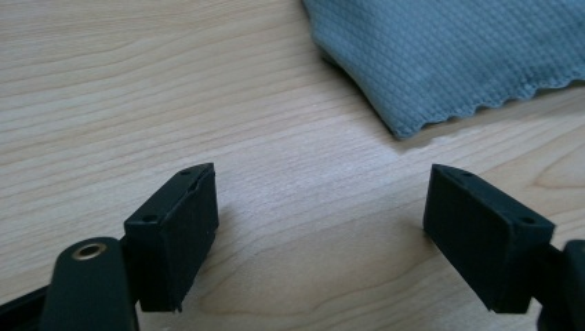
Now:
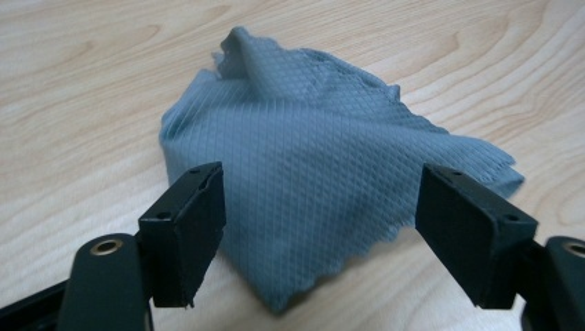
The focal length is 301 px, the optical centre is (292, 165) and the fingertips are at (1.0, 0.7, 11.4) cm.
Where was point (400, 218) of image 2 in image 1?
[538, 78]
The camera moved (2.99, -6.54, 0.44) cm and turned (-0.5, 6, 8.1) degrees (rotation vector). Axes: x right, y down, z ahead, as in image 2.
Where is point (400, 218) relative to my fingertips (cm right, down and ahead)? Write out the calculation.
Same point in image 1: (538, 78)
Lens distortion: small
With the camera's turn undone = (538, 78) rotated by (0.5, -6, -8.1) degrees = (477, 52)
Shift in y = 52 - 218 = -166 px
Pixels from centre = 52 - 165 = -113 px
Depth = (focal length * move down - pixels from centre * move ahead) / shift = (301 * (-6.54) - (-113) * 0.44) / (-166) = (-1968.54 - (-49.72)) / (-166) = -1918.82 / (-166) = 11.6 cm
Right of the camera = (x - centre x) * depth / focal length = (400 - 292) * 11.6 / 301 = 4.2 cm
Down from the camera = (y - centre y) * depth / focal length = (218 - 165) * 11.6 / 301 = 2.0 cm
From the fingertips = (right, down, depth) - fingertips = (4.2, 2.0, 11.6) - (1.0, 0.7, 11.4) = (3.2, 1.3, 0.2) cm
Would the fingertips close on that exact spot? maybe
